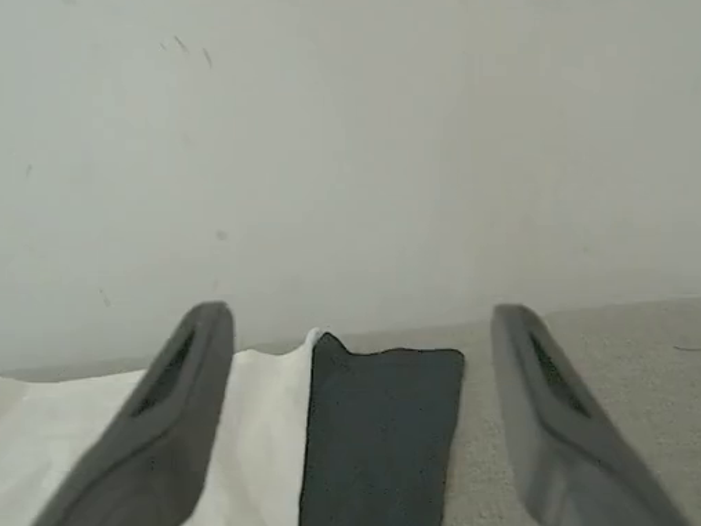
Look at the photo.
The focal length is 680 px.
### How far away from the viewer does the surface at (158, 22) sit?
52.6 centimeters.

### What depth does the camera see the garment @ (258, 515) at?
32.7 centimeters.

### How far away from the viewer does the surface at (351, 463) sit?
34.9 centimeters.

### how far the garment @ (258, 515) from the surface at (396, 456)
7.5 centimeters.

